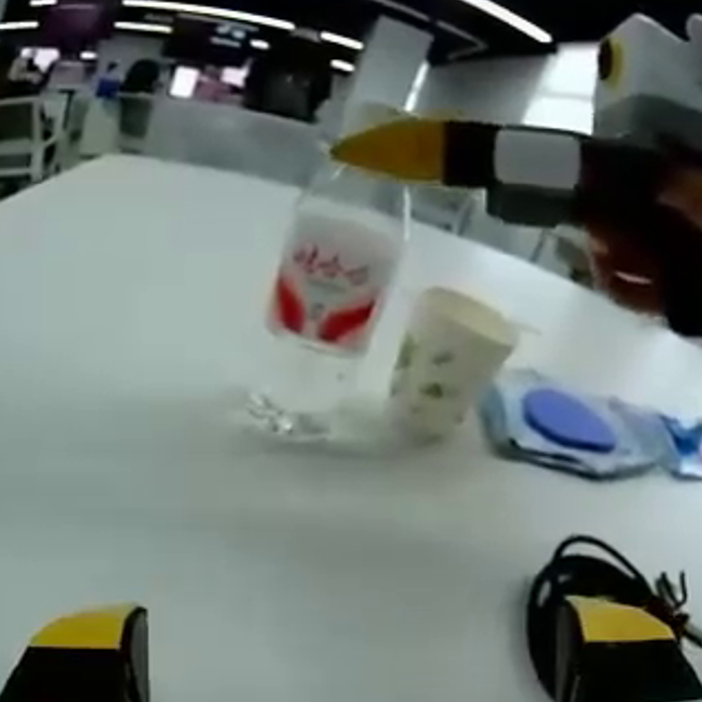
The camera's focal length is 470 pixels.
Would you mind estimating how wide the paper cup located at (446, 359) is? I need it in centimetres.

About 5.5 centimeters.

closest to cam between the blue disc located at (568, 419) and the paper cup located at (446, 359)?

The paper cup.

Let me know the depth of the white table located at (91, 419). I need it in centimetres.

About 21.8 centimeters.

